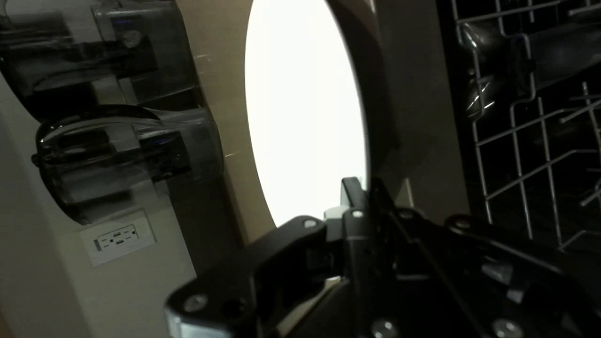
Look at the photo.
**Compute the depth of pixel <107, 65> in camera coordinates. Give it in centimetres. No need to be exact.**
It's roughly 55 cm from the lens.

**Compute the depth of pixel <138, 226> in camera coordinates. Give it in centimetres. No need to be exact.**
It's roughly 71 cm from the lens.

**Compute the depth of pixel <94, 206> in camera coordinates. Give it in centimetres. No need to be exact.**
It's roughly 55 cm from the lens.

**Compute the depth of pixel <122, 311> in camera coordinates. Give it in centimetres. No need to be exact.**
It's roughly 71 cm from the lens.

**Compute the depth of pixel <245, 111> in camera coordinates. Give it in centimetres. No need to be exact.**
It's roughly 41 cm from the lens.

